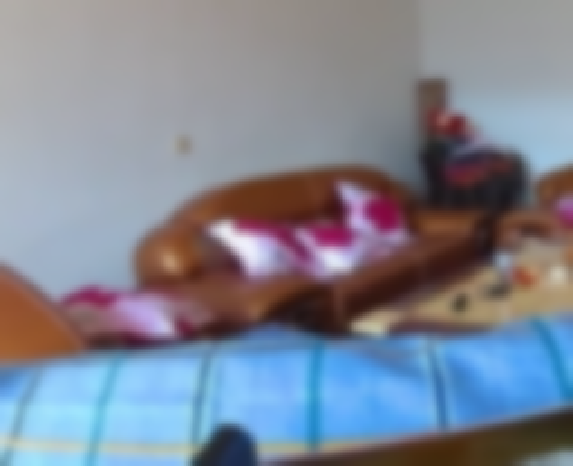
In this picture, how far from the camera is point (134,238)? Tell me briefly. The depth of point (134,238) is 2.60 meters.
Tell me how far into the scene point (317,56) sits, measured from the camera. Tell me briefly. From where the picture was taken, point (317,56) is about 3.53 meters away.
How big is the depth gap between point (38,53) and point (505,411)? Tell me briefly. Seen from the camera, point (38,53) lies further off than point (505,411) by about 1.91 meters.
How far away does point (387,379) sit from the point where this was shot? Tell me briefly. Relative to the camera, point (387,379) sits at a depth of 0.31 meters.
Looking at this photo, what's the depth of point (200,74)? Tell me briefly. The range from the camera to point (200,74) is 2.86 meters.
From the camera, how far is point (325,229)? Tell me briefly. The estimated depth of point (325,229) from the camera is 2.72 meters.
